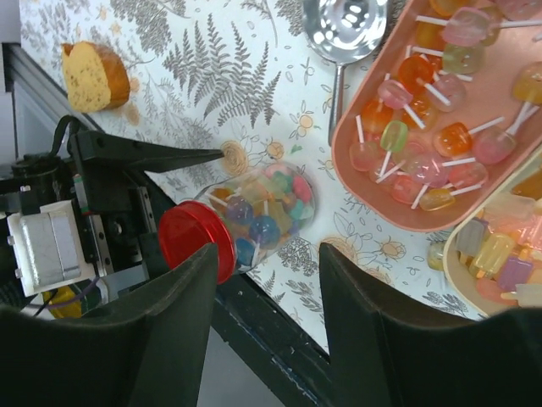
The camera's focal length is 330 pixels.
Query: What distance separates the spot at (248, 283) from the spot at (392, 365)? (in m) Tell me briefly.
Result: Best guess: 0.362 m.
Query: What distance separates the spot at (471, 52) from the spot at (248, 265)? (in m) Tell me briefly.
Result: Best guess: 0.200 m.
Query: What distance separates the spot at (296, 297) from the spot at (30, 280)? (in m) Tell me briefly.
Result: Best guess: 0.247 m.
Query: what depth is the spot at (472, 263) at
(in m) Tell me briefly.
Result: About 0.233 m from the camera.
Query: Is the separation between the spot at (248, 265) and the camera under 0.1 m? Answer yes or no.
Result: No.
